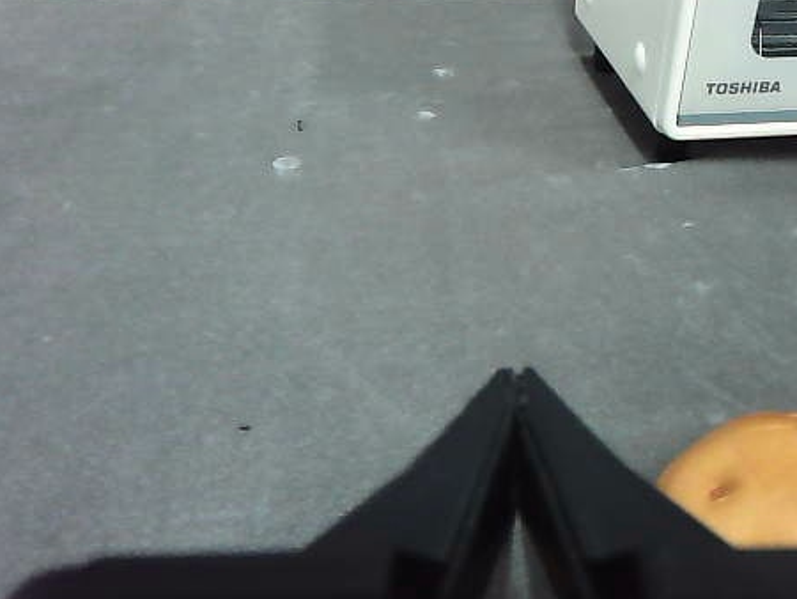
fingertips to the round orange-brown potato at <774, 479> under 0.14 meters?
Yes

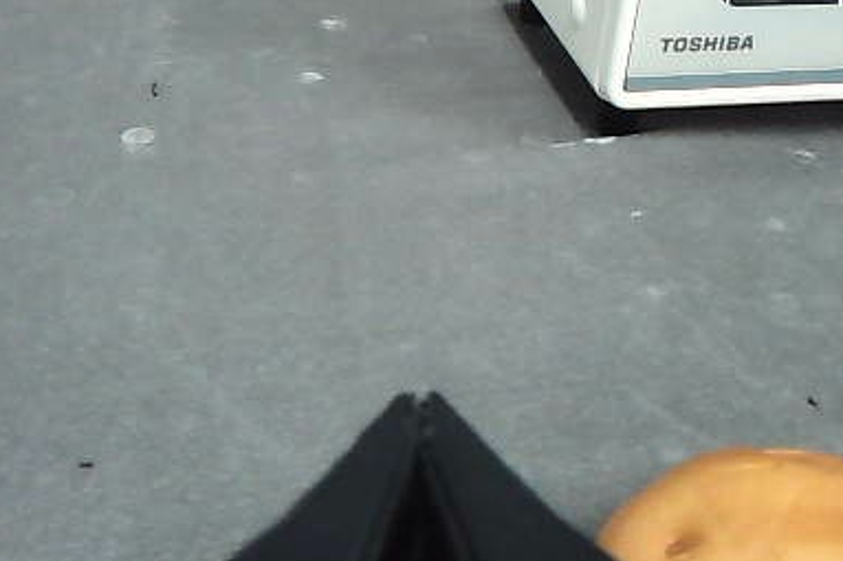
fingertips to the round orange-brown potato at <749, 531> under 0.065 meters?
No

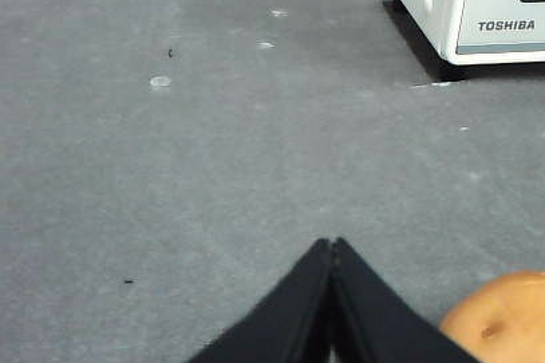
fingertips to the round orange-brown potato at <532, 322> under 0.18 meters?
Yes

